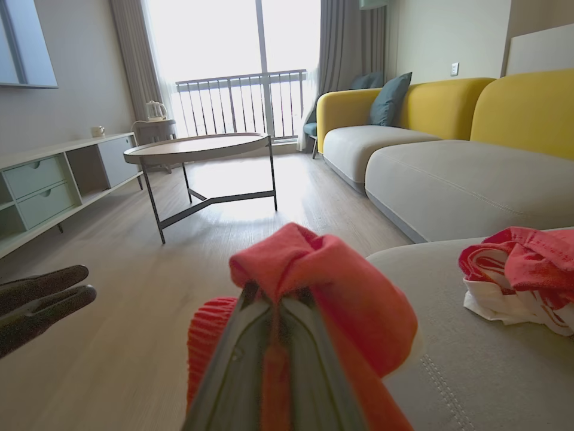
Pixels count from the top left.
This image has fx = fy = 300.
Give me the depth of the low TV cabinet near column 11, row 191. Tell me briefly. Approximately 1.26 m.
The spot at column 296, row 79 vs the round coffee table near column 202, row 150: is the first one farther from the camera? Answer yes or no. Yes
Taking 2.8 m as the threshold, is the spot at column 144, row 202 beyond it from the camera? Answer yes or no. No
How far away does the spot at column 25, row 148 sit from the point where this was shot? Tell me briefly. Approximately 1.72 m.
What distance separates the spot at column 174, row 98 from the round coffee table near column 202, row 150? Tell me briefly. They're about 2.49 m apart.
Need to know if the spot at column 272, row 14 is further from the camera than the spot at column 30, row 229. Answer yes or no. Yes
